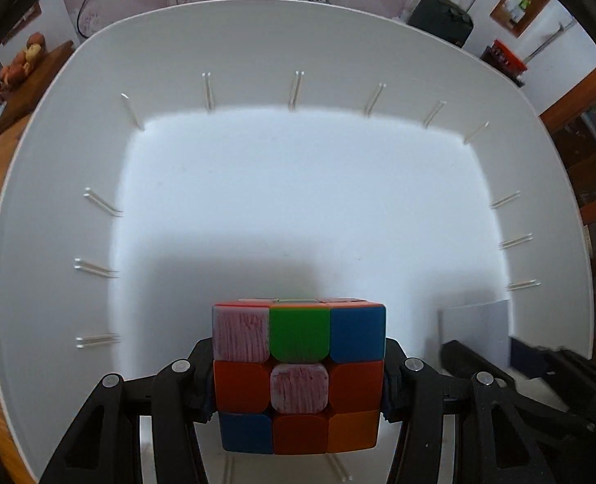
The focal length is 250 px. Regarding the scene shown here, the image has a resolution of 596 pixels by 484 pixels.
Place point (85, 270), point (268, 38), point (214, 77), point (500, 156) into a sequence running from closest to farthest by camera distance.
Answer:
point (85, 270)
point (268, 38)
point (214, 77)
point (500, 156)

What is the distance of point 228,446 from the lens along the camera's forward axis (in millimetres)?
59

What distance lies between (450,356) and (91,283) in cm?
19.1

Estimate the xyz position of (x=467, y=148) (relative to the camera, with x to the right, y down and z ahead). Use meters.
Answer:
(0.160, -0.091, 0.188)

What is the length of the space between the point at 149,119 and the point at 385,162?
16.7 centimetres

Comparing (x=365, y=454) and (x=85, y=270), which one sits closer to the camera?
(x=85, y=270)

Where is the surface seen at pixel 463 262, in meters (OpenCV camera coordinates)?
(0.120, 0.014, 0.154)

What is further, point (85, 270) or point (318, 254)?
point (318, 254)

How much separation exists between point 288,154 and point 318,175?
2.3cm

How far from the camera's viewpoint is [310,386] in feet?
0.22

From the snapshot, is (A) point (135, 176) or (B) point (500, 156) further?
(B) point (500, 156)

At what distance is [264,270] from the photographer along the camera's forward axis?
12.9 centimetres

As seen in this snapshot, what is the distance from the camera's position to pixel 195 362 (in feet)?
0.25

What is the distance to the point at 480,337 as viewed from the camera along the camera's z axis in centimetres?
10.6

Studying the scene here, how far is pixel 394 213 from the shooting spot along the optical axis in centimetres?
15.2

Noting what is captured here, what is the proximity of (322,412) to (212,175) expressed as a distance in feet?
0.43

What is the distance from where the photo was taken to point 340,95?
154mm

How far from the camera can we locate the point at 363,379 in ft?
0.22

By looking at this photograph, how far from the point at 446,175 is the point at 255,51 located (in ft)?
0.54

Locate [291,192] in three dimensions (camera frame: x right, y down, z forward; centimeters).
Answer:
(-0.4, -2.9, 14.3)

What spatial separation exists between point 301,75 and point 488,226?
187 millimetres

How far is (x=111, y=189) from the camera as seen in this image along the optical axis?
0.11 m

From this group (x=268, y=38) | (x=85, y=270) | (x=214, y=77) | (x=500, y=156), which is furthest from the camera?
(x=500, y=156)
